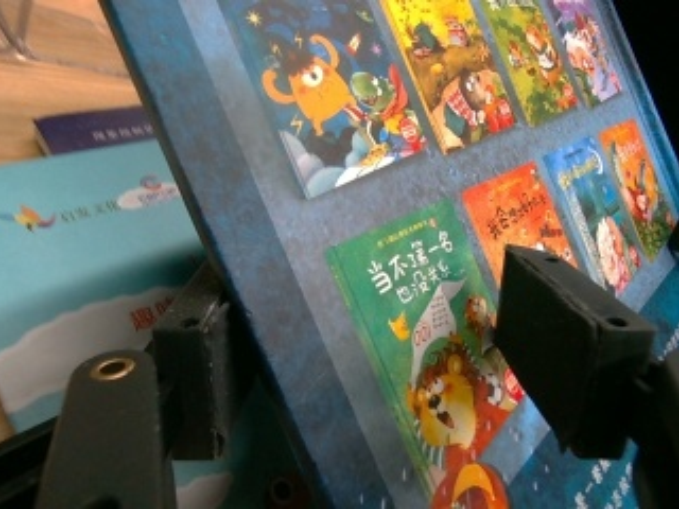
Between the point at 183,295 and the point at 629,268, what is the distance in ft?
0.524

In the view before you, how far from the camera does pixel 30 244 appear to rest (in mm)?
133

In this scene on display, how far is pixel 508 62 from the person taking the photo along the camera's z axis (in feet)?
0.473

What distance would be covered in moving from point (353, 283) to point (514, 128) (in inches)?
3.27

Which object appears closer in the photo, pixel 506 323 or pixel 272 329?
pixel 272 329

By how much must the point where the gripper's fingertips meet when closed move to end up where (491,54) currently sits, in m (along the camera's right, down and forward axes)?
(0.037, -0.068, 0.024)

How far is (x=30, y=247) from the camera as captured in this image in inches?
5.21

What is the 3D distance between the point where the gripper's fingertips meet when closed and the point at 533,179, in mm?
61

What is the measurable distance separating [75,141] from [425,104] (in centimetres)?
13.8

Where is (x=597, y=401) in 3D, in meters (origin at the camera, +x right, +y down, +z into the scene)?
(0.040, 0.023, 0.071)

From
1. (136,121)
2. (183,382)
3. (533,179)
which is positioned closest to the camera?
(183,382)

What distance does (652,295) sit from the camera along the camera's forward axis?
173 millimetres

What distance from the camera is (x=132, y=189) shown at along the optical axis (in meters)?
0.157

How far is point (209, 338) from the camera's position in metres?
0.066

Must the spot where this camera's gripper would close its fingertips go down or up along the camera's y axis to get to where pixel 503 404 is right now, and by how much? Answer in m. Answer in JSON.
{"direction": "down", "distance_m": 0.024}

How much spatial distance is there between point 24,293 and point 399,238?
10.5 centimetres

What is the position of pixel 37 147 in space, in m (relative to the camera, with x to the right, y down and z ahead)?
(-0.117, -0.041, 0.176)

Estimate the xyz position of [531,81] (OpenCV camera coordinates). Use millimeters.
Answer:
(64, -57, 153)

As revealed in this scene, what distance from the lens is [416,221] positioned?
0.314 feet

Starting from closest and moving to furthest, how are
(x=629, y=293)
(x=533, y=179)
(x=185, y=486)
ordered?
(x=185, y=486)
(x=533, y=179)
(x=629, y=293)

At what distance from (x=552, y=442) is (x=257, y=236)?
0.084 metres

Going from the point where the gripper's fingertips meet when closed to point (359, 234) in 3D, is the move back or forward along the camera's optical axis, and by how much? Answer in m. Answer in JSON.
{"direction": "back", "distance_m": 0.026}

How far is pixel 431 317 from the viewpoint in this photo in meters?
0.093

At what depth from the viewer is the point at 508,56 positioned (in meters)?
0.145

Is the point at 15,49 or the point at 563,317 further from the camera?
the point at 15,49

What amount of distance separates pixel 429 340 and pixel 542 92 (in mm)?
109

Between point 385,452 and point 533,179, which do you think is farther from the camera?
point 533,179
